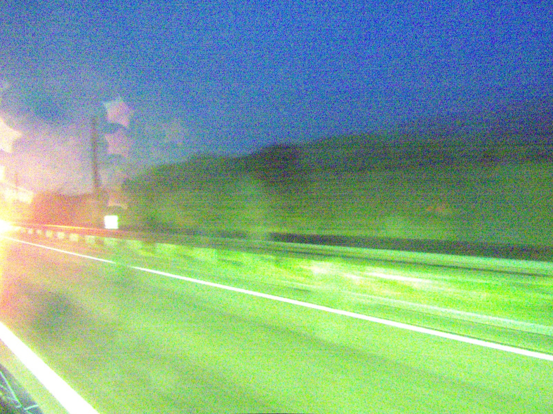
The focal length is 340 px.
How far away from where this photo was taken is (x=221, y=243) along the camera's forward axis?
8703 mm

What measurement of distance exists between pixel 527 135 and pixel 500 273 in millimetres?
2187

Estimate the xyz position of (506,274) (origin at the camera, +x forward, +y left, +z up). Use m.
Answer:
(4.71, -3.14, -0.90)

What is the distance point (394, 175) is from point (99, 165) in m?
27.2

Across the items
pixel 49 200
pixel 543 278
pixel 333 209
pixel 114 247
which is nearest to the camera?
pixel 543 278

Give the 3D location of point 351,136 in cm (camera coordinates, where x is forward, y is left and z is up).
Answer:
(737, -160, 146)

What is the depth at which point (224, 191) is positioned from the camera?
9.97m

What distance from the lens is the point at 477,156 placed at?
5795 millimetres

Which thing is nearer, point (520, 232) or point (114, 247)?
point (520, 232)

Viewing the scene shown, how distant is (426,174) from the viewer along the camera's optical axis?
6.25 metres

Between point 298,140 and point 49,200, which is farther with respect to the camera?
point 49,200

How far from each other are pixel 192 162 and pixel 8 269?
5.60 metres

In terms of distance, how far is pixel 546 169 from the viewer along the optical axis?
5.16 metres

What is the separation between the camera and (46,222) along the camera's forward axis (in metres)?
22.1

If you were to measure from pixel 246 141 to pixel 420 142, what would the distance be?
452cm

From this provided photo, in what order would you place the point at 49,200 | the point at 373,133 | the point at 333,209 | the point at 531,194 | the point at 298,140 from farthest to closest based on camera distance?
1. the point at 49,200
2. the point at 298,140
3. the point at 333,209
4. the point at 373,133
5. the point at 531,194

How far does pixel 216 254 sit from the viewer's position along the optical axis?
10.1m

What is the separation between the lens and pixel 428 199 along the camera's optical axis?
20.7 feet

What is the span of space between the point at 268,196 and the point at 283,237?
1.09 meters

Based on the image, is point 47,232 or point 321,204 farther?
point 47,232

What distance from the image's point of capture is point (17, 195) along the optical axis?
64081mm

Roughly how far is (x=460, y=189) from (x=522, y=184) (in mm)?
885

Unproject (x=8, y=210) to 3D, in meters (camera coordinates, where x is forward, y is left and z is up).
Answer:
(31.84, 24.77, -0.33)
